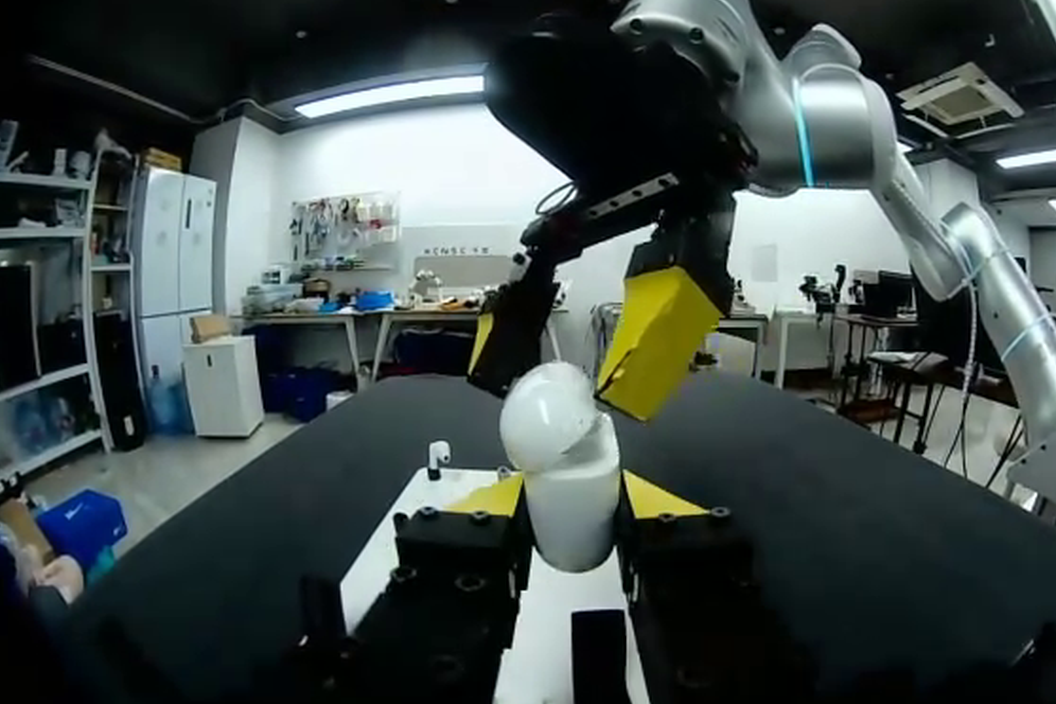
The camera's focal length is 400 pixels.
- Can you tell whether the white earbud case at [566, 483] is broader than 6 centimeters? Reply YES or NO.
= NO
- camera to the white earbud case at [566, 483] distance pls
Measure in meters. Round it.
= 0.10
